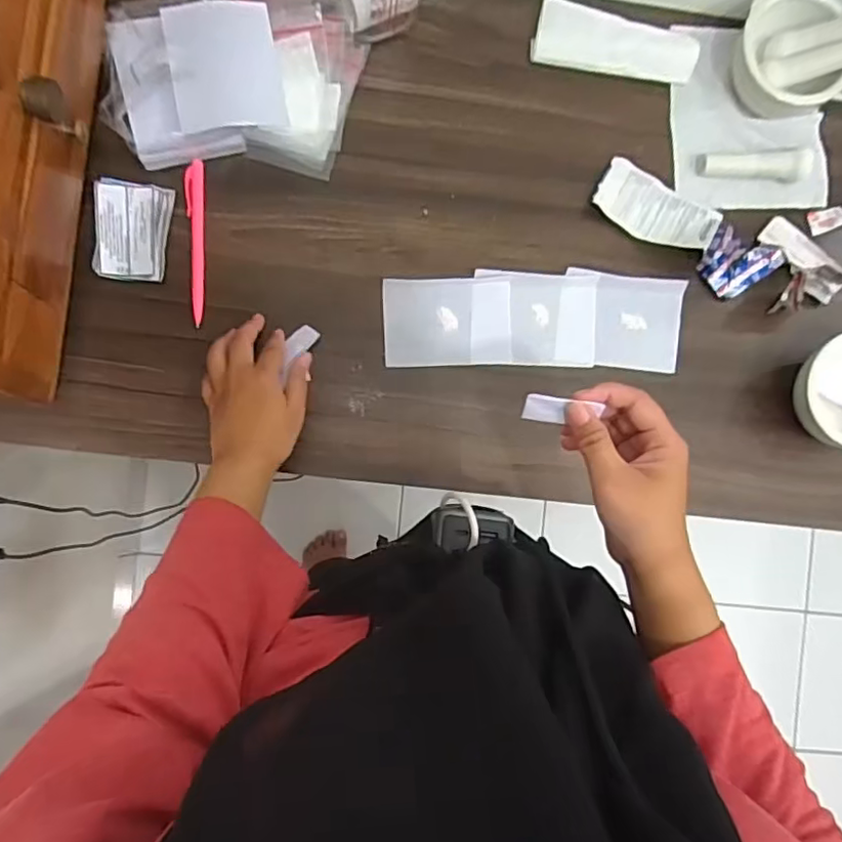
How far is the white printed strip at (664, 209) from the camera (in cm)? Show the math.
Opposite edges: (599, 181), (709, 245)
Real span across the view ≈ 11.1 cm
Span in the image = sqrt((709 - 599)^2 + (245 - 181)^2) = 127 px
Focal length ≈ 600 px
Distance from the camera = focal length * real span / span in the image = 600 * 11.1 / 127 = 52.4 cm
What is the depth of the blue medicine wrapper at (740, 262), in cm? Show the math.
Opposite edges: (715, 232), (782, 266)
Real span across the view ≈ 6.5 cm
Span in the image = sqrt((782 - 715)^2 + (266 - 232)^2) = 75 px
Distance from the camera = focal length * real span / span in the image = 600 * 6.5 / 75 = 52.0 cm
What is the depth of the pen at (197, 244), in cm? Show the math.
Opposite edges: (195, 159), (195, 326)
Real span across the view ≈ 13.8 cm
Span in the image = 326 - 159 = 167 px
Distance from the camera = focal length * real span / span in the image = 600 * 13.8 / 167 = 49.6 cm
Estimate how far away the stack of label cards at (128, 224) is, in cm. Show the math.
Opposite edges: (133, 182), (133, 282)
Real span across the view ≈ 8.1 cm
Span in the image = 282 - 182 = 100 px
Distance from the camera = focal length * real span / span in the image = 600 * 8.1 / 100 = 48.6 cm
